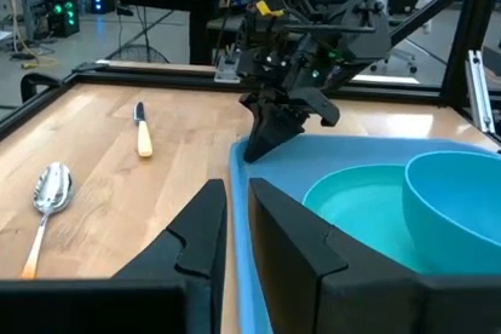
Q: Would you agree or disagree with calling it a mistake to say the spoon at pixel column 53, row 183 is left of the gripper from the camera's view?
A: disagree
Q: Should a stitched panorama frame go on the right or left edge to reveal more space on the spoon at pixel column 53, row 183's side of the gripper?
A: left
